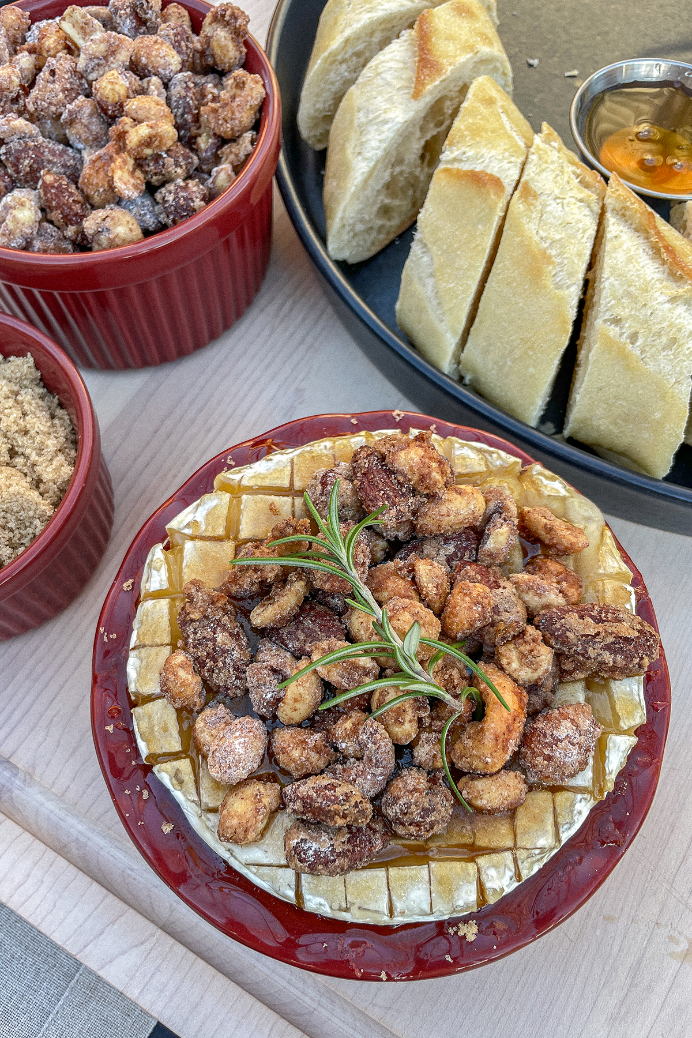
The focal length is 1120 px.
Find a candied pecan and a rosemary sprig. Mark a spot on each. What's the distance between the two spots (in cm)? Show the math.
Candied pecan: at (598, 640), depth ≈ 25.8 cm
Rosemary sprig: at (389, 645), depth ≈ 23.6 cm
Gap across the image ≈ 4.9 cm
Depth gap = 25.8 - 23.6 = 2.2 cm
Total distance = √(gap across the image² + depth gap²) = √(4.9² + 2.2²) = 5.4 cm
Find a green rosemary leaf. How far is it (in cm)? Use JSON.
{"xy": [447, 766], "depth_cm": 24.6}
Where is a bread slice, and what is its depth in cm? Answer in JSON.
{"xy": [461, 223], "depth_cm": 32.7}
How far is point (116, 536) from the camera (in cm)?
35.1
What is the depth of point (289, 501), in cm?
28.3
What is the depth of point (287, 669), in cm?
25.8
